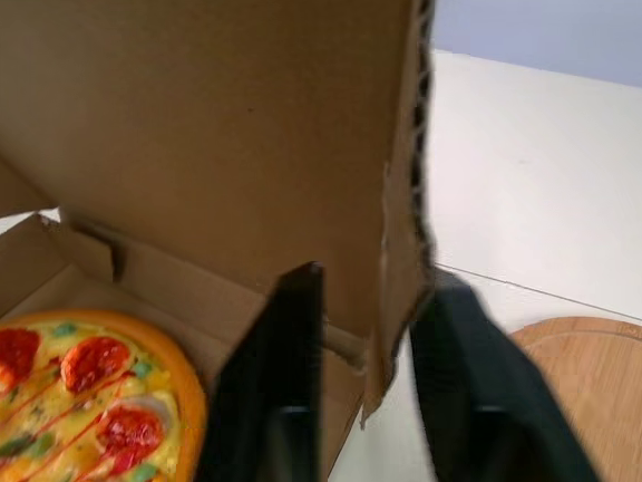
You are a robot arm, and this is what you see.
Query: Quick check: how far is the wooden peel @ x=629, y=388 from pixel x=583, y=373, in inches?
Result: around 0.9 in
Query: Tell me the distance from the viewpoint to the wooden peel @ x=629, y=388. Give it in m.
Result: around 0.232 m
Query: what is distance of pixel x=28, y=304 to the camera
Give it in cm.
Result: around 27.3 cm
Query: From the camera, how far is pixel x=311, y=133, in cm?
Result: around 9.1 cm
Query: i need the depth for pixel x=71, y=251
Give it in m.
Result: around 0.266 m
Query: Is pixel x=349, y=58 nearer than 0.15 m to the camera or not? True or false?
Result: true
